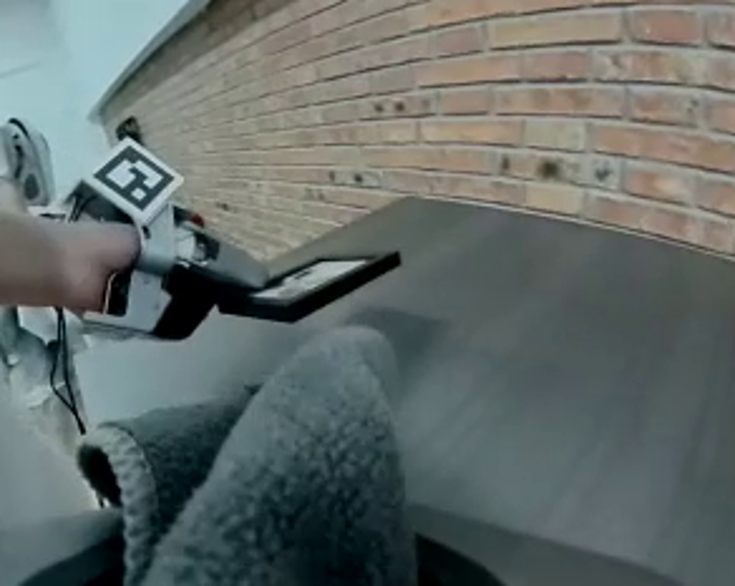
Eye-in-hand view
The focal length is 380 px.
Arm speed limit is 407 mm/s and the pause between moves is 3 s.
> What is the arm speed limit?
The arm speed limit is 407 mm/s.
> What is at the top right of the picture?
It is a brick wall.
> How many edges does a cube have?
A cube has 12 edges.
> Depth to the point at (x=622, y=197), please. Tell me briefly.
Close to 615 millimetres.
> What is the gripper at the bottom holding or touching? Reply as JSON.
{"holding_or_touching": "fluffy grey cloth"}
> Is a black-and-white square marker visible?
Yes, it is.
